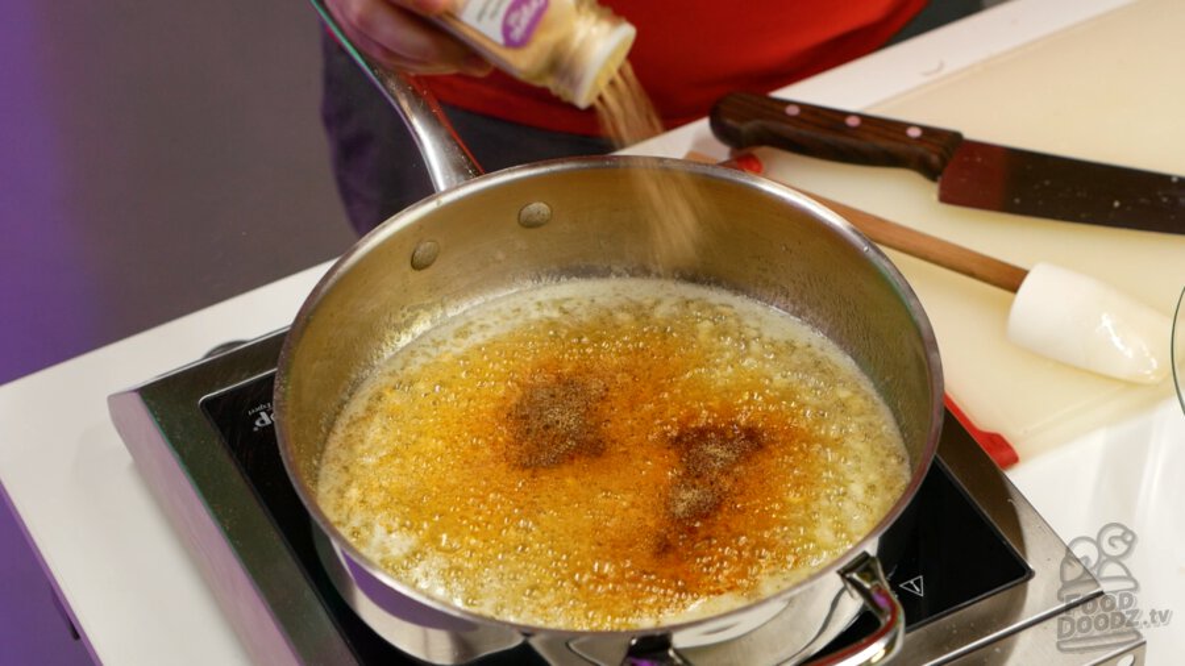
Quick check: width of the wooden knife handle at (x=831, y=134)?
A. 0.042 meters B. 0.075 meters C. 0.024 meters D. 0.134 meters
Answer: C.
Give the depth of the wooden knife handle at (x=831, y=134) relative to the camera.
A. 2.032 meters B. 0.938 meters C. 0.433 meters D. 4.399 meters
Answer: B.
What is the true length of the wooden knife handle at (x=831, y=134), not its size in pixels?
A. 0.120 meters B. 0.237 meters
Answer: A.
